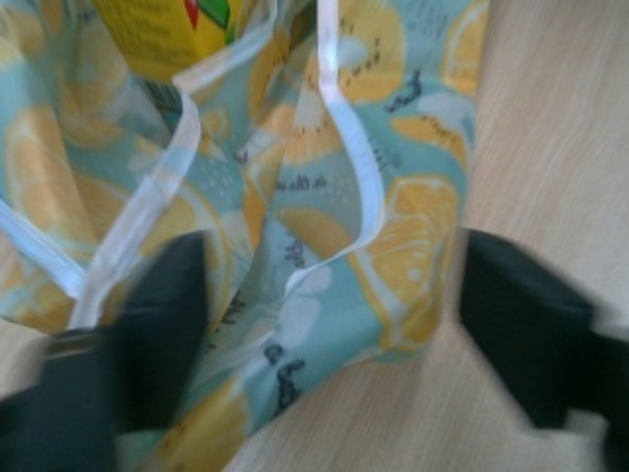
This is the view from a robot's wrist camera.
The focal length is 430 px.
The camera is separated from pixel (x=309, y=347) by 104 mm.
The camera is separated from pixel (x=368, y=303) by 110 mm.
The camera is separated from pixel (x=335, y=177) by 151 mm.
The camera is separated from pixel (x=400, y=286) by 113 mm.
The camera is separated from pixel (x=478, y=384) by 159 mm.
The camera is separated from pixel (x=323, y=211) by 153 mm.
